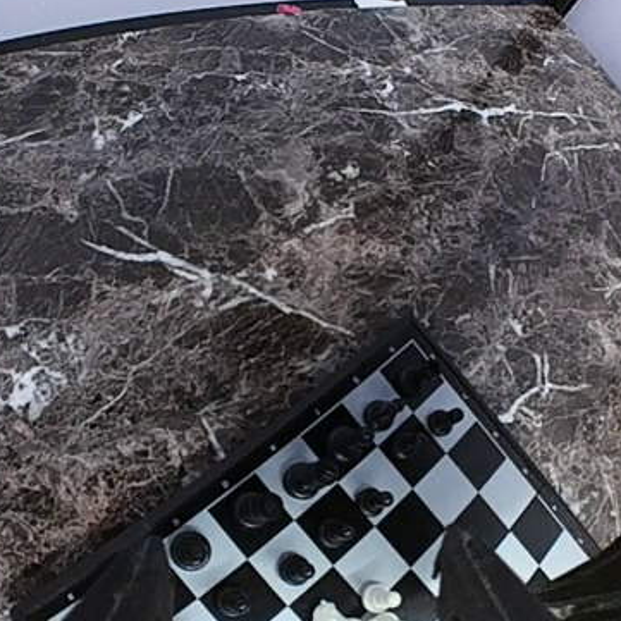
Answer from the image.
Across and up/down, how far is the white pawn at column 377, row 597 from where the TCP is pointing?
The offset is 41 millimetres to the right and 180 millimetres down.

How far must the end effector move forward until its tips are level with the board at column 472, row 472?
About 178 millimetres.

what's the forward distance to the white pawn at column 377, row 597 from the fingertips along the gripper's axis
About 107 millimetres along the axis.

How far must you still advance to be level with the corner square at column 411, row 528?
144 millimetres more.

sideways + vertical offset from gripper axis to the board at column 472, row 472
In the gripper's frame, pointing the fingers straight at the board at column 472, row 472 calls for a shift of 103 millimetres to the right and 161 millimetres down.

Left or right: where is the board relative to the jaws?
I'm going with right.

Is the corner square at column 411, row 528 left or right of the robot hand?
right

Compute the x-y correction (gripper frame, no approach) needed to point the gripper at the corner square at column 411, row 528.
The alignment correction needed for the corner square at column 411, row 528 in gripper coordinates is 62 millimetres to the right and 169 millimetres down.

